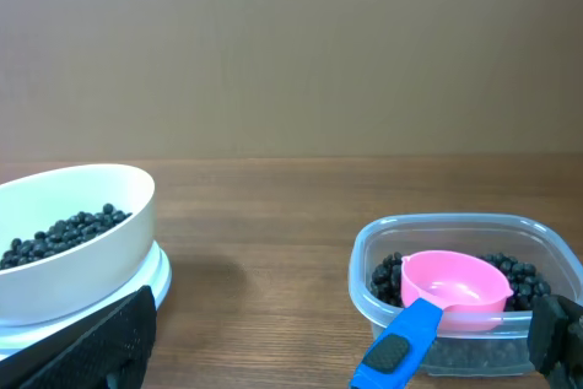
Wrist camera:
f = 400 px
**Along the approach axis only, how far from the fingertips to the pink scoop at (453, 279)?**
17.2 cm

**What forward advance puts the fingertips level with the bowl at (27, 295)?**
12.9 cm

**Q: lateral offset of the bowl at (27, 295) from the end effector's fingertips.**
left 21.4 cm

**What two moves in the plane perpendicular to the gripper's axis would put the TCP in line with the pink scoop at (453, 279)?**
right 7.9 cm and down 13.4 cm

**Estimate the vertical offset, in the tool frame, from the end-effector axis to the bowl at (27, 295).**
down 11.4 cm

